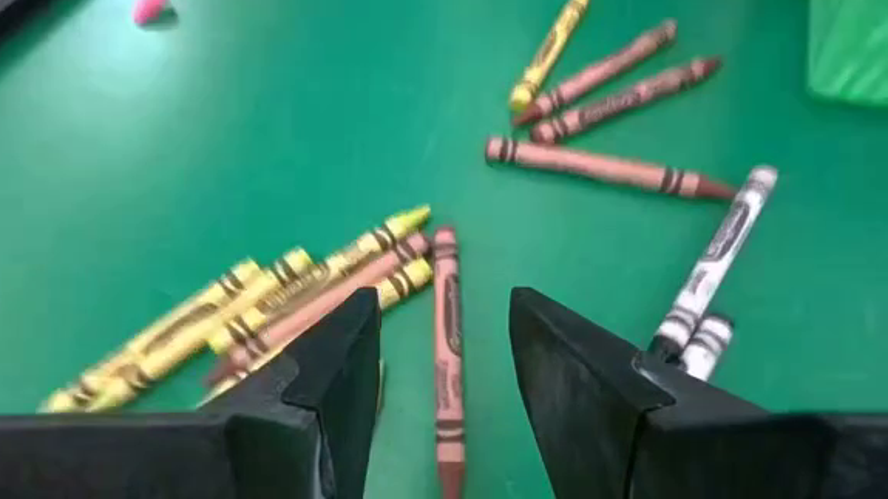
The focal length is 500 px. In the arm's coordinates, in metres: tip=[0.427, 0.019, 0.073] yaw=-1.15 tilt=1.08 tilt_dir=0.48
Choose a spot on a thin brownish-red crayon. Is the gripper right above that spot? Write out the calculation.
Thin brownish-red crayon: at (559, 127)
Going straight down, the gripper lands at: (453, 423)
Error right in the image ≈ 0.053 m
Error up in the image ≈ 0.111 m
Image right, in the arm's axes = (cos(yaw), sin(yaw)) = (cos(-1.15), sin(-1.15)) = (0.408, -0.913)
Image up, in the arm's axes = (-sin(yaw), cos(yaw)) = (0.913, 0.408)
Move = error right × image right + error up × image up = 0.053 × (0.408, -0.913) + 0.111 × (0.913, 0.408) = (0.123, -0.003) m
Goal = tip + move = (0.427, 0.019) + (0.123, -0.003) = (0.550, 0.016) m
Length of the move = √(0.123² + (-0.003)²) = 0.123 m
Lined up (within 0.02 m)? 0.123 ≥ 0.02, so no
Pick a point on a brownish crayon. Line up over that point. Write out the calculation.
Brownish crayon: at (657, 37)
Going straight down, the gripper lands at: (453, 423)
Error right in the image ≈ 0.107 m
Error up in the image ≈ 0.159 m
Image right, in the arm's axes = (cos(yaw), sin(yaw)) = (cos(-1.15), sin(-1.15)) = (0.408, -0.913)
Image up, in the arm's axes = (-sin(yaw), cos(yaw)) = (0.913, 0.408)
Move = error right × image right + error up × image up = 0.107 × (0.408, -0.913) + 0.159 × (0.913, 0.408) = (0.189, -0.033) m
Goal = tip + move = (0.427, 0.019) + (0.189, -0.033) = (0.616, -0.014) m
Length of the move = √(0.189² + (-0.033)²) = 0.192 m
Lined up to begin with (within 0.02 m)? 0.192 ≥ 0.02, so no
